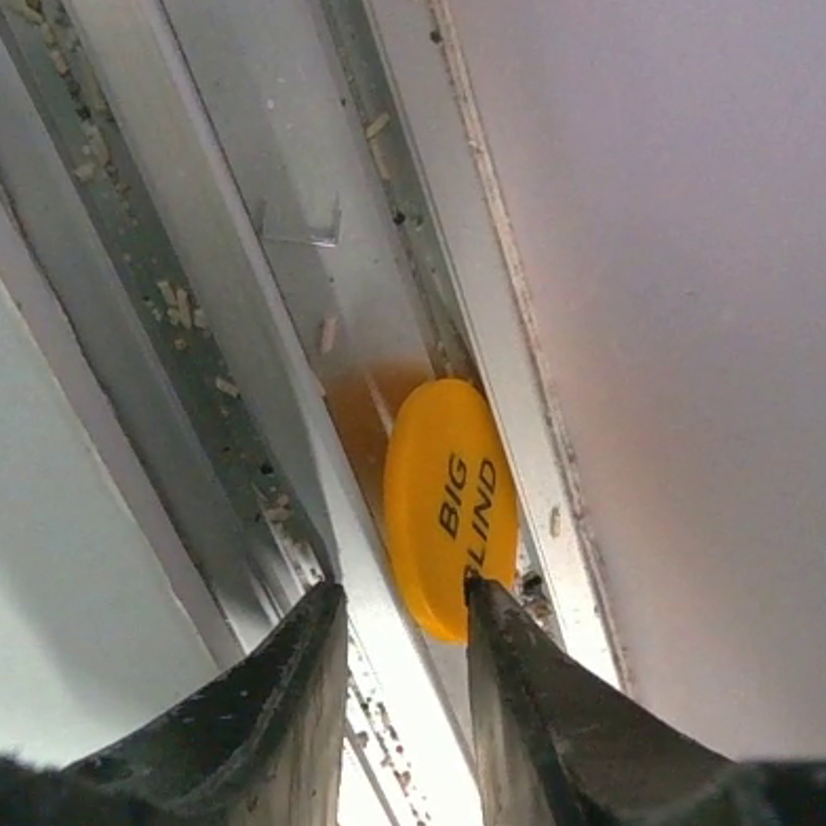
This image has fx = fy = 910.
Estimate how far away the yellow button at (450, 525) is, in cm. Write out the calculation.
Actual span ≈ 4.7 cm
Endpoints: (450, 380), (450, 641)
Span in pixels = 641 − 380 = 261 px
Depth = focal length × actual span ÷ span in pixels = 910 × 4.7 ÷ 261 = 16.4 cm
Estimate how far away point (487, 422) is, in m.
0.177
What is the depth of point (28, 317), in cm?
10.3
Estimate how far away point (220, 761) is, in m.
0.074
